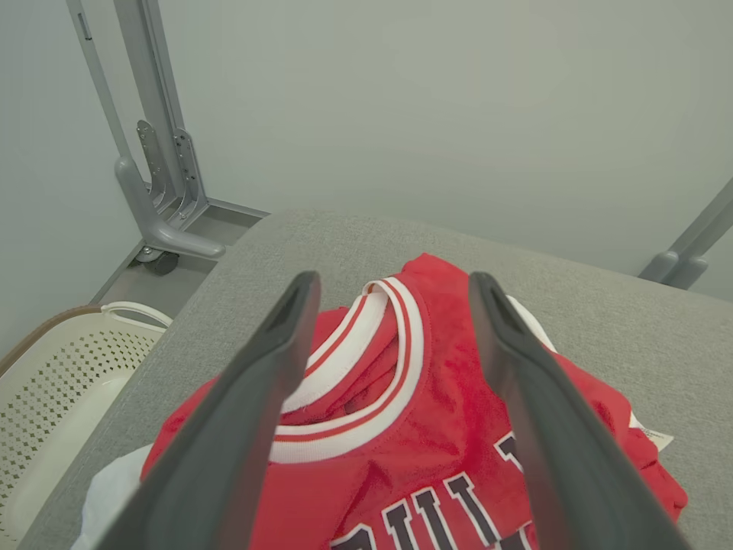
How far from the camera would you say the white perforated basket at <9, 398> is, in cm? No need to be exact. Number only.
48
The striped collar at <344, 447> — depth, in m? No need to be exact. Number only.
0.18
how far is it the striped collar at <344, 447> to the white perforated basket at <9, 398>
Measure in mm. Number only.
538
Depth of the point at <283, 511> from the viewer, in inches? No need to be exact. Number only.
6
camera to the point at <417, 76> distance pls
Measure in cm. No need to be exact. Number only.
57
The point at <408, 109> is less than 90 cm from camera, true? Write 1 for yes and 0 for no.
1
